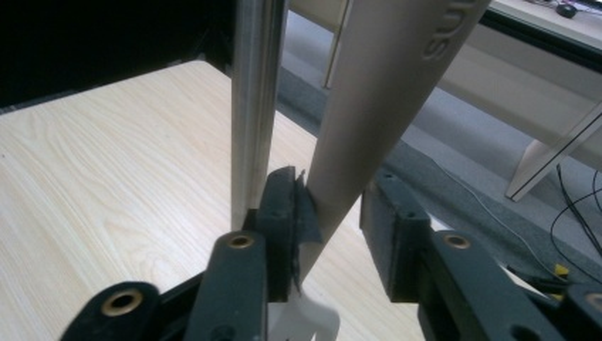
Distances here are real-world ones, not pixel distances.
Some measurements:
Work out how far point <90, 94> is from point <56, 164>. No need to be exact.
17 cm
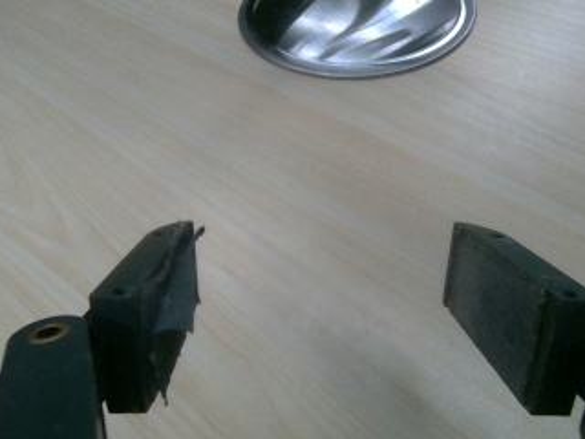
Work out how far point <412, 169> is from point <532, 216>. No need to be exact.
5 cm
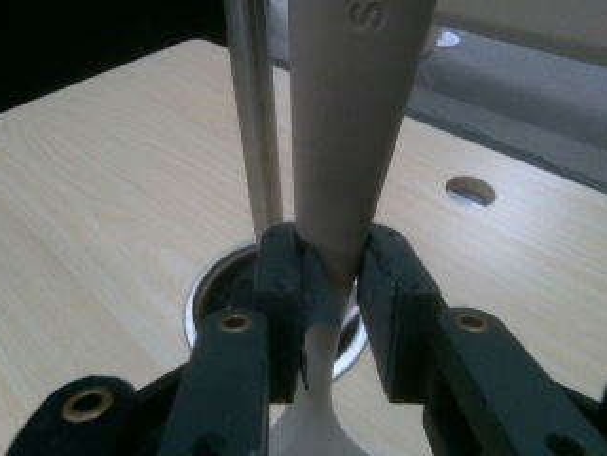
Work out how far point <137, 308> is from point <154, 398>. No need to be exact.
29 cm
